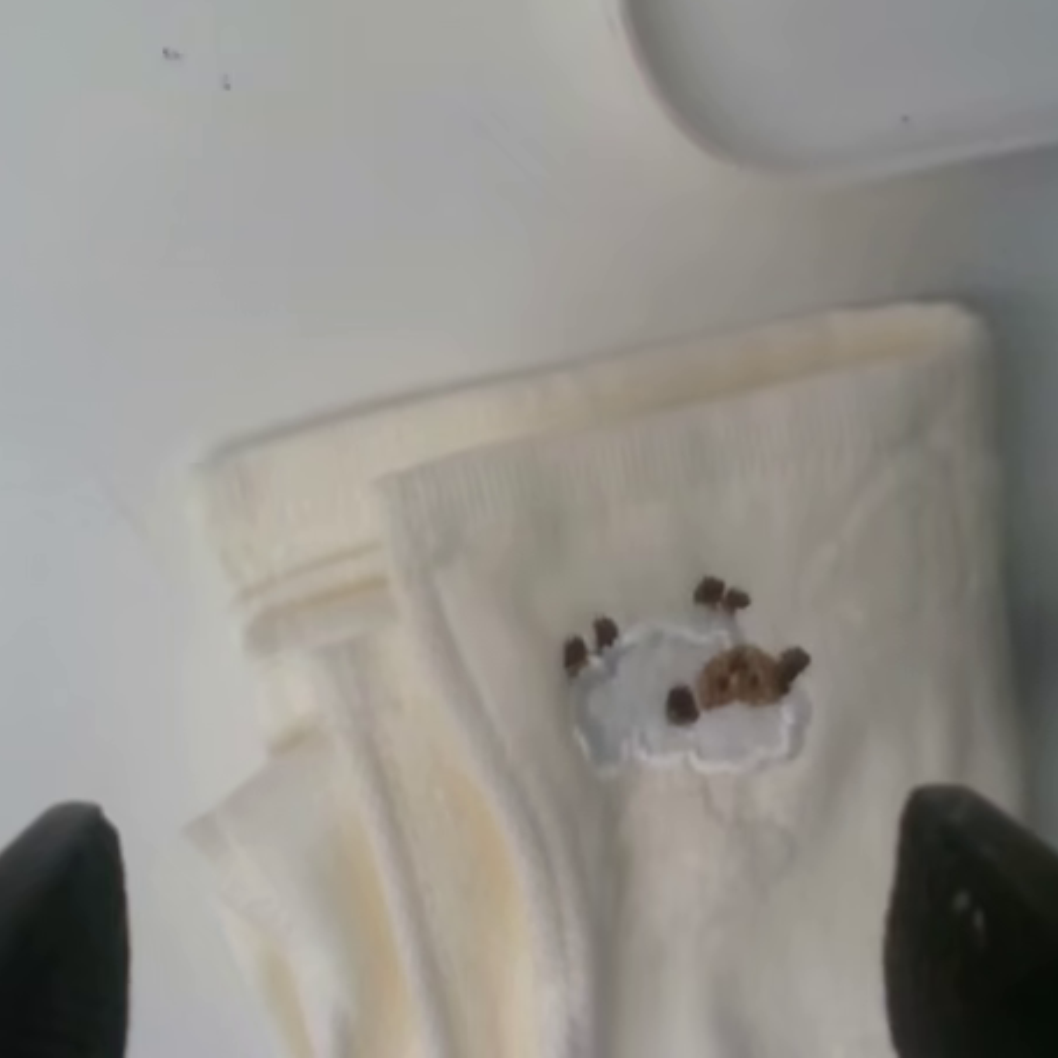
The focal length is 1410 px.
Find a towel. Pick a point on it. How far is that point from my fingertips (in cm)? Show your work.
Where the fingertips would meet: at (490, 852), depth ~ 12.4 cm
Towel: at (628, 633), depth ~ 24.0 cm
Ahead = object depth - fingertip depth = 24.0 - 12.4 = 11.6 cm
Right of the fingertips ~ 2.7 cm
Down from the fingertips ~ -0.9 cm
Distance = sqrt(ahead**2 + right**2 + down**2) = sqrt(11.6**2 + 2.7**2 + (-0.9)**2) = 11.9 cm
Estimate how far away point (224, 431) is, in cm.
22.3
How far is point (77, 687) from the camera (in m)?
0.233
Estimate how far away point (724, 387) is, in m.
0.236
